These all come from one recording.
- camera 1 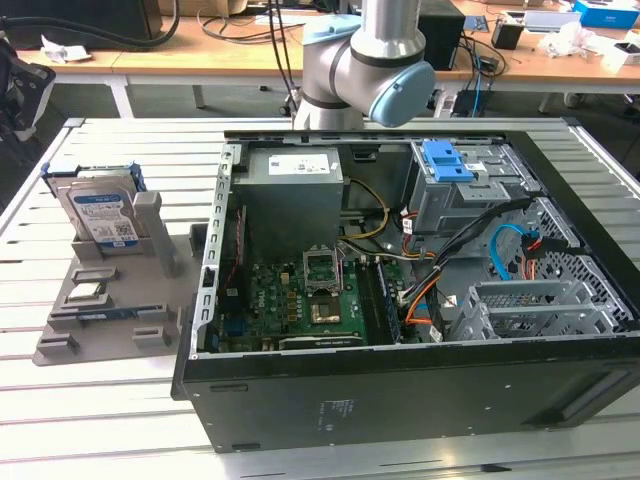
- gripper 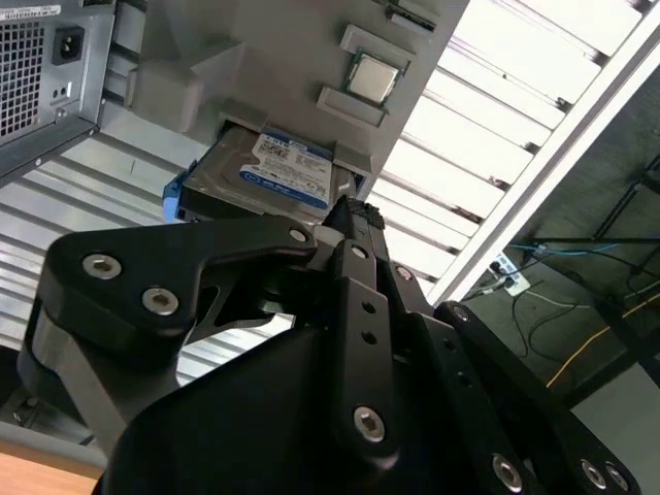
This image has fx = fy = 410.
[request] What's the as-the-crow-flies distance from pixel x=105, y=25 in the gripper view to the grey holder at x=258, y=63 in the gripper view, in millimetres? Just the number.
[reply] 117
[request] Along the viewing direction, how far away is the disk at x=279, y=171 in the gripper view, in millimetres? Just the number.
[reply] 276
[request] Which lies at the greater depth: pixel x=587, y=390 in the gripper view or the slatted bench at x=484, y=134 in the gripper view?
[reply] pixel x=587, y=390 in the gripper view
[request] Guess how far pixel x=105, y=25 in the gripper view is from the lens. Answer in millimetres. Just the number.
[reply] 307
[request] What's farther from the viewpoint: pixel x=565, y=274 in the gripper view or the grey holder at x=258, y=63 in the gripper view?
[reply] pixel x=565, y=274 in the gripper view
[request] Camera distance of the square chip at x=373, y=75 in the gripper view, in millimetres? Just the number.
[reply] 312
